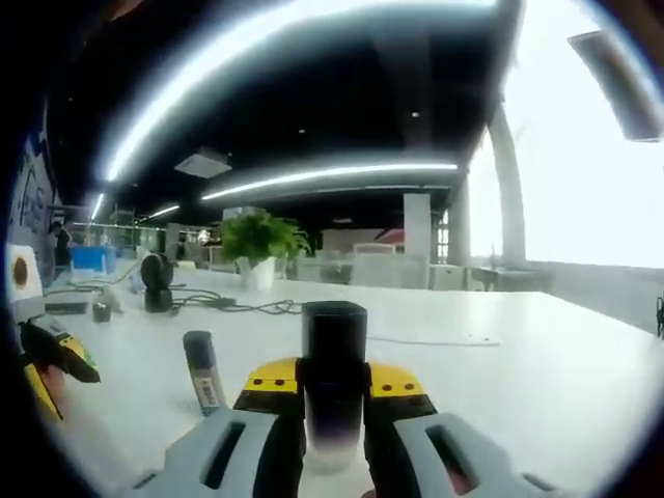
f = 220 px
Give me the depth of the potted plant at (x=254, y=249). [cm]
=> 73.9
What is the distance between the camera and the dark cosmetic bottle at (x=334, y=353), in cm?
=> 9.1
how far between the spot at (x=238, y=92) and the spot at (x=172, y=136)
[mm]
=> 1483
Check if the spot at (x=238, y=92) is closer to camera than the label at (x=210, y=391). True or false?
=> false
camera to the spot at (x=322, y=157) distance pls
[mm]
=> 3474
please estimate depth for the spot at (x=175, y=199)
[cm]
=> 422.2
